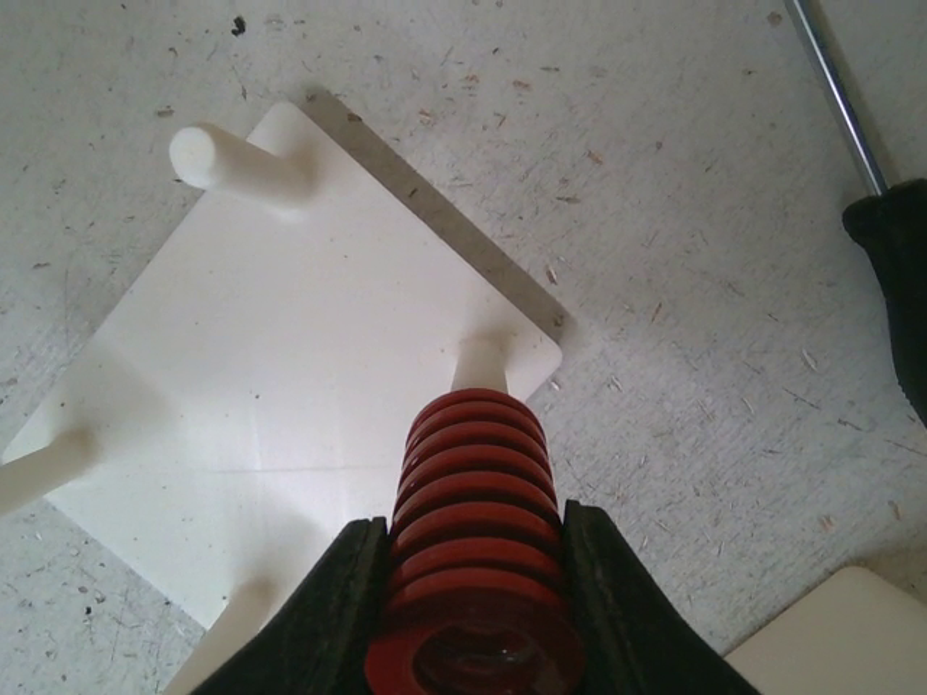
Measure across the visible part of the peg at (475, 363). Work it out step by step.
True span: about 1.3 cm
Edges: (458, 363), (505, 365)
Apparent span = sqrt((505 - 458)^2 + (365 - 363)^2) = 47 px
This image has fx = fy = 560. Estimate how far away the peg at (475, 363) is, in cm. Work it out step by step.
Distance = focal length * true span / apparent span = 560 * 1.3 / 47 = 15.5 cm
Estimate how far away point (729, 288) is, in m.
0.184
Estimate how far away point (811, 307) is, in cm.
18.4
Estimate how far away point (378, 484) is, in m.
0.193
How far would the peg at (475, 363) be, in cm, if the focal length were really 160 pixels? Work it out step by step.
Distance = focal length * true span / apparent span = 160 * 1.3 / 47 = 4.4 cm
